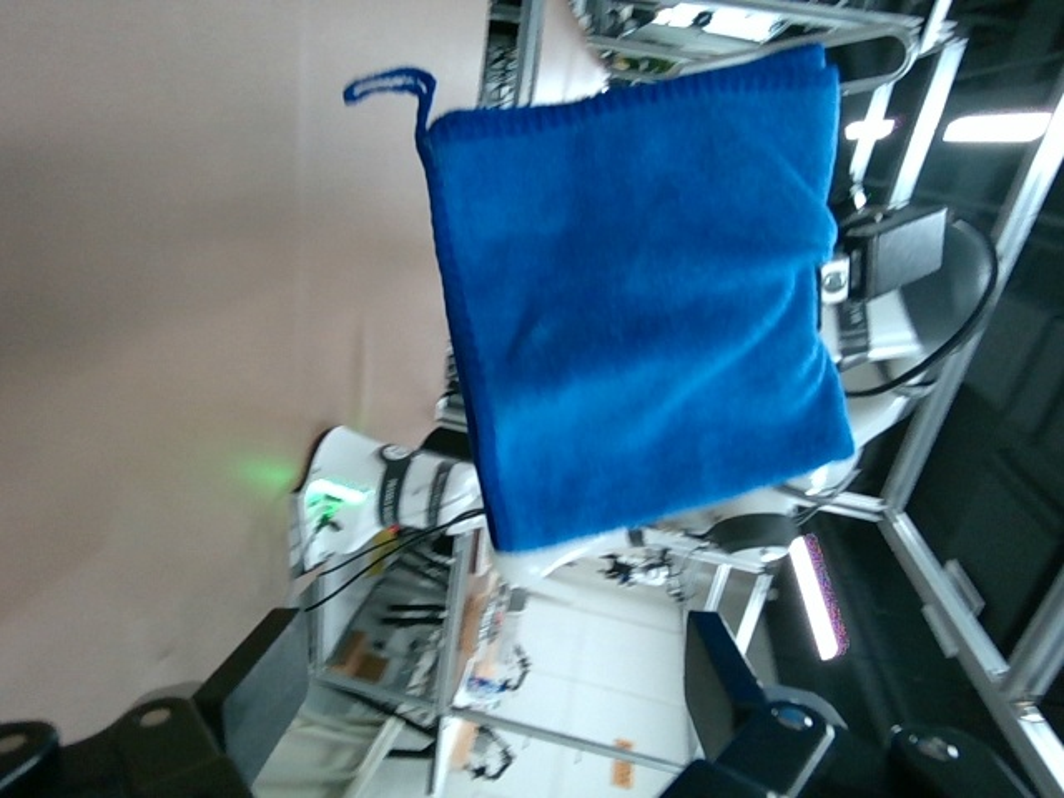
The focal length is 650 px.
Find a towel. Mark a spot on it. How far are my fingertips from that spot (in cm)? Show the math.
Where the fingertips would meet: pixel (496, 649), depth: about 16.4 cm
Towel: pixel (634, 236), depth: about 21.3 cm
Forward = object depth - fingertip depth = 21.3 - 16.4 = 4.9 cm
Right of the fingertips: about 4.2 cm
Down from the fingertips: about -11.8 cm
Straight-line distance = sqrt(forward^2 + right^2 + down^2) = sqrt(4.9^2 + 4.2^2 + (-11.8)^2) = 13.4 cm
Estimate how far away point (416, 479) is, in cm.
112.1
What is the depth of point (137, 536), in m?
0.62
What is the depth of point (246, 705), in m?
0.12
